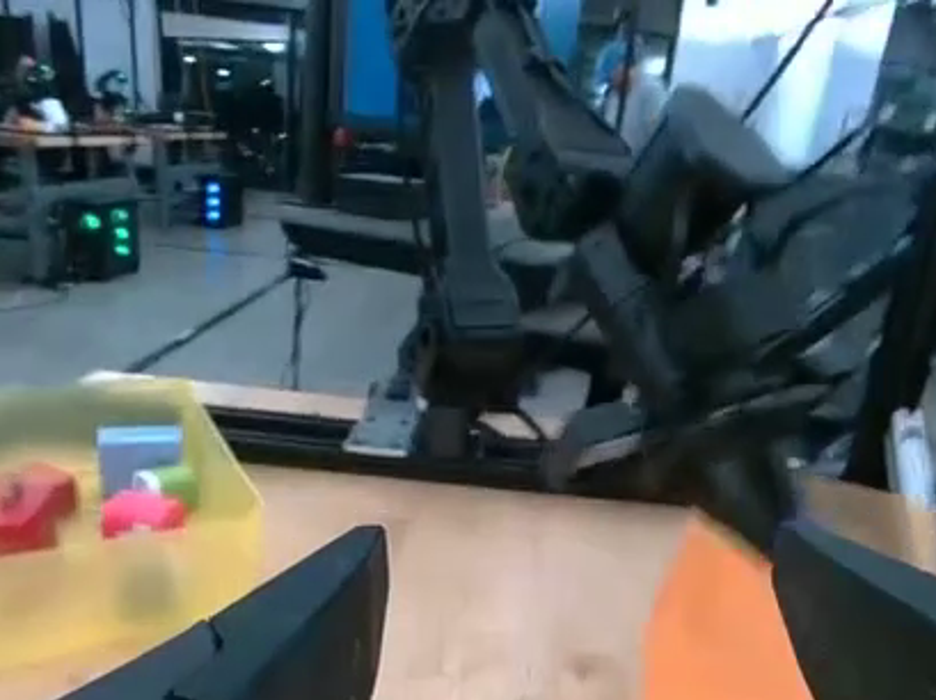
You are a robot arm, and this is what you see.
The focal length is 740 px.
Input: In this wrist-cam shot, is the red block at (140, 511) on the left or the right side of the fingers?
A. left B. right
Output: A
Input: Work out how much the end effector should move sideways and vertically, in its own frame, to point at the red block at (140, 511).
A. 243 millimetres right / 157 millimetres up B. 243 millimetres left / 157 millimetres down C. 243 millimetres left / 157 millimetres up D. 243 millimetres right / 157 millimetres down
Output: B
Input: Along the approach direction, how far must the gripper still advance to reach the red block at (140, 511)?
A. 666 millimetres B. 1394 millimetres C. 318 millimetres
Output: C
